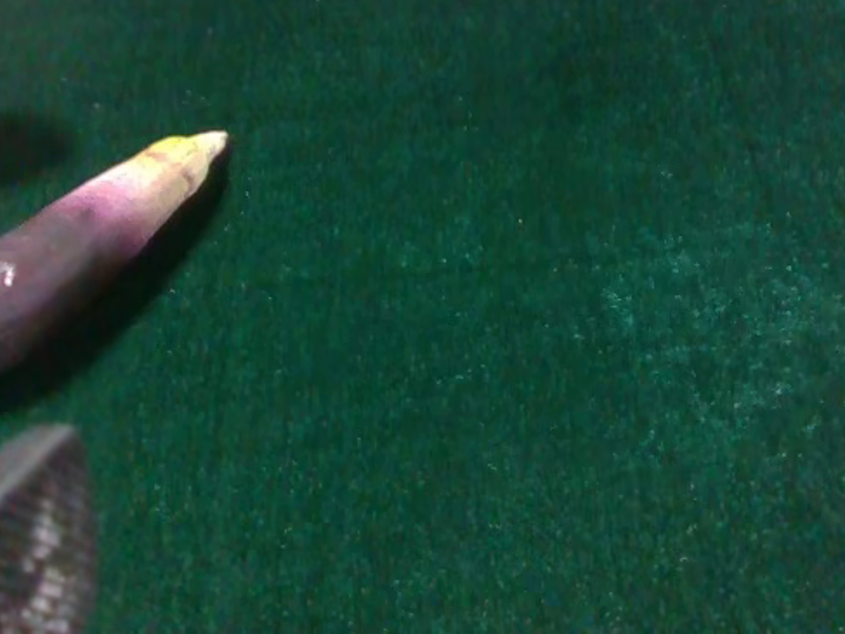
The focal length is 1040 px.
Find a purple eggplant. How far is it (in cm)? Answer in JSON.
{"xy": [54, 268], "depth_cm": 44.1}
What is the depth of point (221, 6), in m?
0.61
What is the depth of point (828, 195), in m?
0.49
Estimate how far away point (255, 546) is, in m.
0.39
